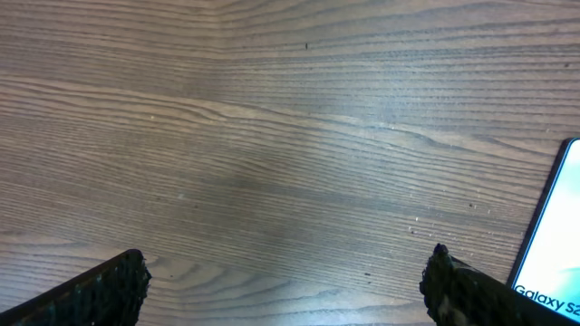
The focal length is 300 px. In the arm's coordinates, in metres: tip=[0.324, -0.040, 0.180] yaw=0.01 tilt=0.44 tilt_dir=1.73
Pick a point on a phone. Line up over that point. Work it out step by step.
Phone: at (545, 276)
Spot straight below the gripper: (303, 195)
Error right in the picture ≈ 0.217 m
Error up in the picture ≈ -0.067 m
Picture right, in the arm's axes = (cos(yaw), sin(yaw)) = (cos(0.01), sin(0.01)) = (1.000, 0.010)
Picture up, in the arm's axes = (-sin(yaw), cos(yaw)) = (-0.010, 1.000)
Move = error right * picture right + error up * picture up = 0.217 * (1.000, 0.010) + (-0.067) * (-0.010, 1.000) = (0.218, -0.065) m
New position = tip + move = (0.324, -0.040) + (0.218, -0.065) = (0.542, -0.105) m
Distance to move = sqrt(0.218^2 + (-0.065)^2) = 0.227 m
Lined up to begin with (within 0.02 m)? 0.227 >= 0.02, so no
